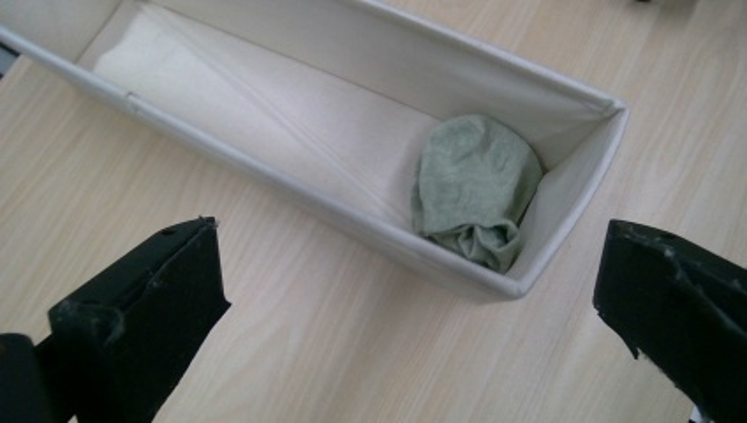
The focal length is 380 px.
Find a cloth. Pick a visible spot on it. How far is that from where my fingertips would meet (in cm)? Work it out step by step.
Where the fingertips would meet: at (406, 237), depth ≈ 11.4 cm
Cloth: at (478, 173), depth ≈ 21.9 cm
Ahead = object depth − fingertip depth = 21.9 − 11.4 = 10.5 cm
Right of the fingertips ≈ 5.0 cm
Down from the fingertips ≈ -2.9 cm
Total distance = √(ahead² + right² + down²) = √(10.5² + 5.0² + (-2.9)²) = 12.0 cm
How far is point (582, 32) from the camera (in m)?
0.287
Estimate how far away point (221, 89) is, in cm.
30.5
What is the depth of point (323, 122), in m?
0.288
